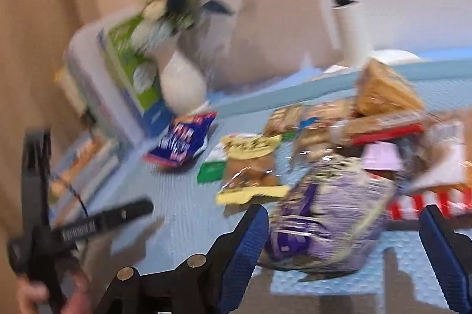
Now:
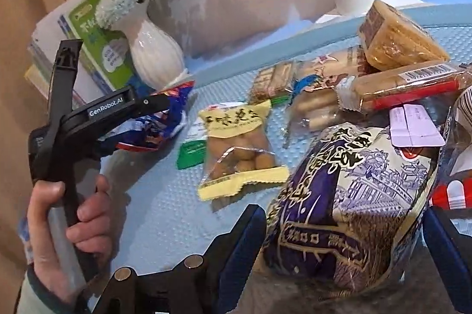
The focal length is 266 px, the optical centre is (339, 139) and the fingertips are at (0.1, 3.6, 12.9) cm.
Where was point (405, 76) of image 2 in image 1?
[382, 120]
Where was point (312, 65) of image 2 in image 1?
[316, 109]
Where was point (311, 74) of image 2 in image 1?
[314, 116]
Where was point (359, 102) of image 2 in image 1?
[345, 138]
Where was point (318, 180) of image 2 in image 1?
[306, 189]
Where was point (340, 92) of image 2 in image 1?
[332, 130]
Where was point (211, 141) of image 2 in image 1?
[230, 161]
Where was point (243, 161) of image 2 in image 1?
[254, 178]
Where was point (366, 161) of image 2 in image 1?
[342, 177]
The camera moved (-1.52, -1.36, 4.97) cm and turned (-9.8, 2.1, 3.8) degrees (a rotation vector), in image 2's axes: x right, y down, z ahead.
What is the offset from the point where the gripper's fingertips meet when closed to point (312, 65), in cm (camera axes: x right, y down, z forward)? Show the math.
Same point in image 1: (316, 109)
Lens distortion: small
Corrected for the turn = (316, 109) rotated by (9.8, -2.1, -3.8) degrees = (302, 63)
Shift in x = 302 - 312 = -10 px
Pixels from centre = 302 - 339 = -37 px
Depth = (focal length * move right - pixels from centre * move ahead) / shift = (266 * (-1.52) - (-37) * 4.97) / (-10) = (-404.32 - (-183.89)) / (-10) = -220.43 / (-10) = 22.0 cm
Right of the camera ~ -2.3 cm
Down from the camera ~ -6.3 cm
Offset = (right, down, depth) - fingertips = (-2.3, -6.3, 22.0) - (0.1, 3.6, 12.9) = (-2.4, -9.9, 9.1) cm
If I closed now, would that point be between the fingertips? no
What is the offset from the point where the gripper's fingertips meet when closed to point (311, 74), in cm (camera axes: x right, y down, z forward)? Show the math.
Same point in image 1: (314, 116)
Lens distortion: small
Corrected for the turn = (314, 116) rotated by (9.8, -2.1, -3.8) degrees = (300, 71)
Shift in x = 300 - 311 = -11 px
Pixels from centre = 300 - 339 = -39 px
Depth = (focal length * move right - pixels from centre * move ahead) / shift = (266 * (-1.52) - (-39) * 4.97) / (-11) = (-404.32 - (-193.83)) / (-11) = -210.49 / (-11) = 19.1 cm
Right of the camera ~ -2.1 cm
Down from the camera ~ -4.8 cm
Offset = (right, down, depth) - fingertips = (-2.1, -4.8, 19.1) - (0.1, 3.6, 12.9) = (-2.2, -8.4, 6.2) cm
If I closed now, would that point be between the fingertips? no
